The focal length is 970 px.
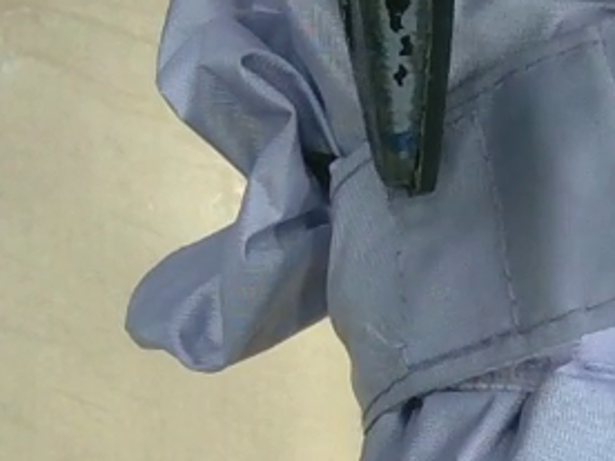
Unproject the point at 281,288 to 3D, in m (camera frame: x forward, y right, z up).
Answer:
(0.122, -0.003, -0.007)

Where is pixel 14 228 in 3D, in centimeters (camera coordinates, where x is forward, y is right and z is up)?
(41.4, -11.0, 0.1)

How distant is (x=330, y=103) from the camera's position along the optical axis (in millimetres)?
110

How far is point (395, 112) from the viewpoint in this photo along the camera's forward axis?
8.8cm

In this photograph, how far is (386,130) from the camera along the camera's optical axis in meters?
0.090

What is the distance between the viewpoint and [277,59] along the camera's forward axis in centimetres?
11.6

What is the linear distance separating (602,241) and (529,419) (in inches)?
0.71

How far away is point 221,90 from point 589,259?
2.08 inches

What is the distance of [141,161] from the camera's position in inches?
16.83

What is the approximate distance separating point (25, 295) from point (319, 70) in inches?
12.52

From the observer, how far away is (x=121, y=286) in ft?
1.355

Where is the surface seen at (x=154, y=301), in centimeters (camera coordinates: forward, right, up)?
(13.9, -1.9, -1.0)

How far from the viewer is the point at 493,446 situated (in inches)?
3.46

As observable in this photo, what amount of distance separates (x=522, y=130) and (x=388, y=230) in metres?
0.018

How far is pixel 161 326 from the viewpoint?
134mm

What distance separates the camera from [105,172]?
1.392 feet
